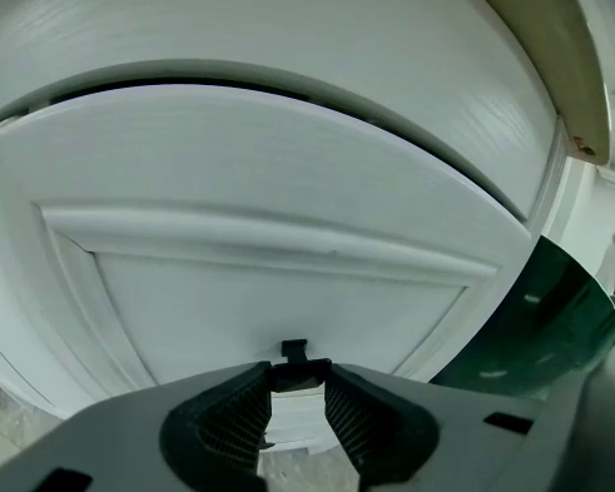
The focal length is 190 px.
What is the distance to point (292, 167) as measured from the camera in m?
0.07

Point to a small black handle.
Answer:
(292,353)

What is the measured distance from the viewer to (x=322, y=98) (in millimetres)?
65

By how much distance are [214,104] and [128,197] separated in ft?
0.17

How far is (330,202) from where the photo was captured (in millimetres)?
85

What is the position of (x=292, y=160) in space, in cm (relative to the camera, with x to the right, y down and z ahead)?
(-0.6, -3.4, 7.3)

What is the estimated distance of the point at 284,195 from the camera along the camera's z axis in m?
0.08

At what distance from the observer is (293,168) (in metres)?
0.07

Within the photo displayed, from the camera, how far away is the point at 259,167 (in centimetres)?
7.1

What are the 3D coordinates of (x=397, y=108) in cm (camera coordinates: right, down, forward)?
(3.8, -5.9, 6.9)

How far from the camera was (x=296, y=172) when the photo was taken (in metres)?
0.07

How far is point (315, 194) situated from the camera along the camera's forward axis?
0.08 metres
